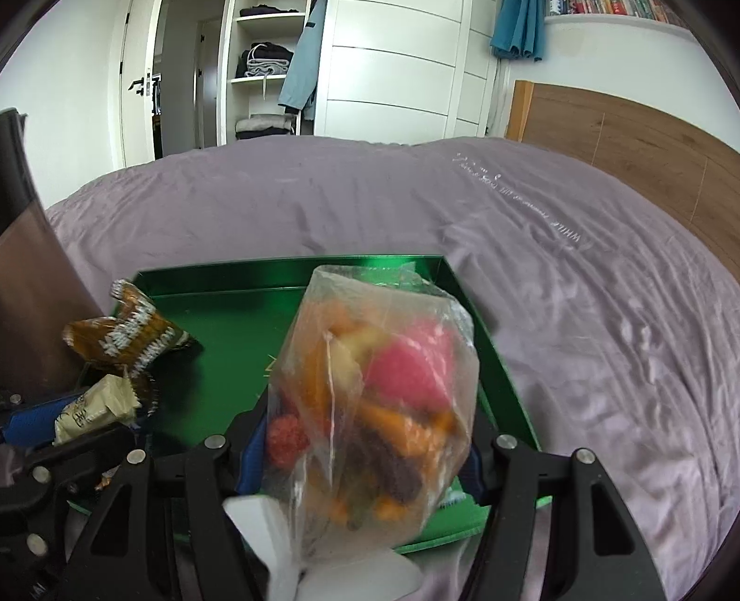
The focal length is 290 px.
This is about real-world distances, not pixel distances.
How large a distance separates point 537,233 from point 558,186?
0.732 feet

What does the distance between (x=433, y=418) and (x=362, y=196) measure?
1.289 feet

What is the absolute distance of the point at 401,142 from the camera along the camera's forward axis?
131.8 cm

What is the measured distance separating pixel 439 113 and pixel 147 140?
5.095ft

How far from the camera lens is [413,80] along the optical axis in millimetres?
1109

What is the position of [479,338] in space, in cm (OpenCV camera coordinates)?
(8.0, 2.7, 19.7)

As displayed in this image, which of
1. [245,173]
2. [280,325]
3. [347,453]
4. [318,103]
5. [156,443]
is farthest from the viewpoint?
[318,103]

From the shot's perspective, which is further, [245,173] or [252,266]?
[245,173]

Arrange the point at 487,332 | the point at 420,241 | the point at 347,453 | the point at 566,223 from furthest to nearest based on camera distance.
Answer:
the point at 566,223
the point at 420,241
the point at 487,332
the point at 347,453

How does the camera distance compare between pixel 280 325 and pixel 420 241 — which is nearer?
pixel 280 325

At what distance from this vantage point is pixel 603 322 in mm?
253

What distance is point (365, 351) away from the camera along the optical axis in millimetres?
79

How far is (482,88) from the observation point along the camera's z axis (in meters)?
1.185

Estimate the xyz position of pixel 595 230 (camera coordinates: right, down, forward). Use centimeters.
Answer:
(37.3, -11.8, 35.6)

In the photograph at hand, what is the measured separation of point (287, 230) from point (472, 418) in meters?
0.297

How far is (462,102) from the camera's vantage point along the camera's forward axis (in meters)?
1.228

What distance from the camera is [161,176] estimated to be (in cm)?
51.5

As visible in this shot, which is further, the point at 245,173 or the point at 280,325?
the point at 245,173

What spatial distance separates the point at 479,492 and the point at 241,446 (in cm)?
6.9

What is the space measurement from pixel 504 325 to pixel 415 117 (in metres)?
1.412

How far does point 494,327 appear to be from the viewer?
0.214m

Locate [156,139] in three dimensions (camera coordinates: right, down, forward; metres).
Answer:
(-2.335, -1.827, 2.141)

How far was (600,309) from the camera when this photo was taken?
267 millimetres
